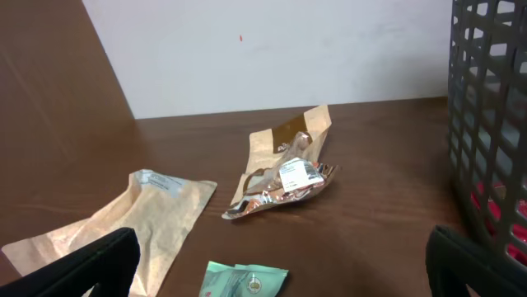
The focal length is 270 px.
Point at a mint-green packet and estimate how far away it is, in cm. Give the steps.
Location: (242, 280)
Opposite edges: (204, 279), (284, 279)
Apparent size = 284 - 204 = 80 px
Real size: about 7.5 cm
Distance = focal length * real size / apparent size = 270 * 7.5 / 80 = 25.3 cm
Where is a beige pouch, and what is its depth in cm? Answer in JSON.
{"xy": [158, 207], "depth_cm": 34.8}
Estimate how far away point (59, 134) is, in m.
0.542
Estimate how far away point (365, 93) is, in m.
0.586
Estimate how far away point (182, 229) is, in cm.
34.7
